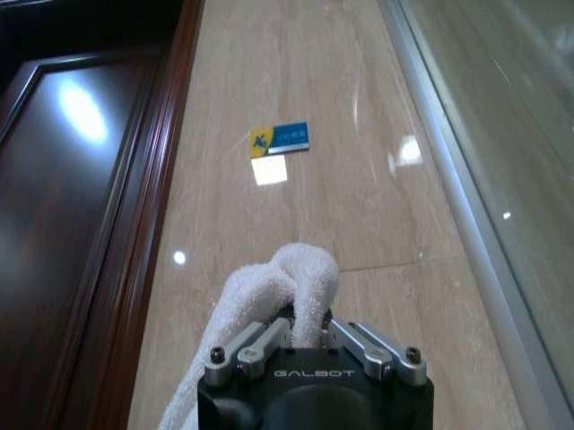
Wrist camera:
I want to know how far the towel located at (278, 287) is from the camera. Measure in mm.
around 193 mm
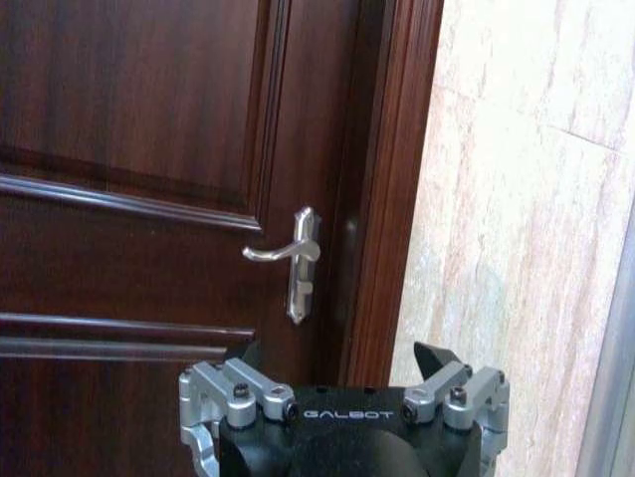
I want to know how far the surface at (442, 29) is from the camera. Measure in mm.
around 458 mm
